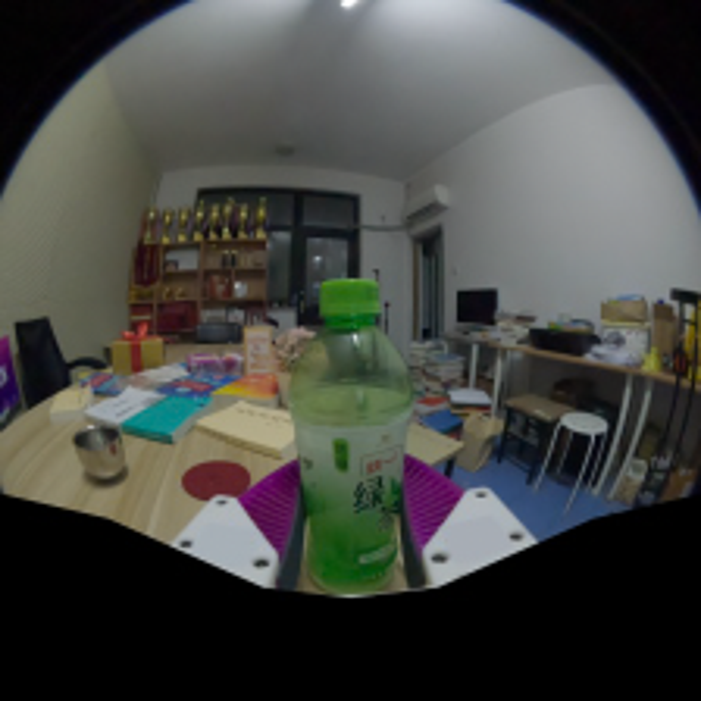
What's the distance to the red round coaster from the camera position? Reply in plain English. It may not be in the frame, in which case answer 'not visible'.
=> The red round coaster sits about 0.26 metres away.
From the camera, how far is the green cap? Reply in plain English. It may not be in the frame, in which case answer 'not visible'.
=> Close to 0.10 metres.
distance from camera to the spot at pixel x=377, y=167? Reply in plain English.
=> I'd say 3.26 metres.
Along the viewing direction, how far away is the spot at pixel x=317, y=126? Reply in plain English.
=> Close to 2.24 metres.
